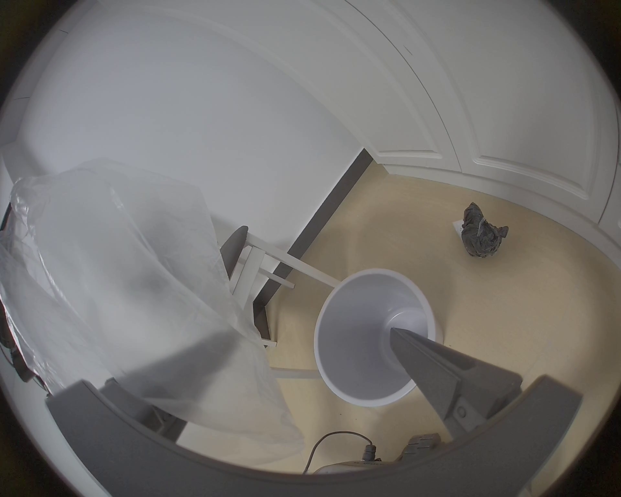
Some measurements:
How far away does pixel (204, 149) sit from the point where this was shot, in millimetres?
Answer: ~606 mm
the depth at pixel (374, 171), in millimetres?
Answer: ~825 mm
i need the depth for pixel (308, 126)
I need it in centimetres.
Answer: ~70.5 cm
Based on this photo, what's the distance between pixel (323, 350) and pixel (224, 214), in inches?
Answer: ~29.4 in
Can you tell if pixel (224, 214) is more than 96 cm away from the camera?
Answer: nope
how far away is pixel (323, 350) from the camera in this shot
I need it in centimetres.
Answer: ~30.8 cm
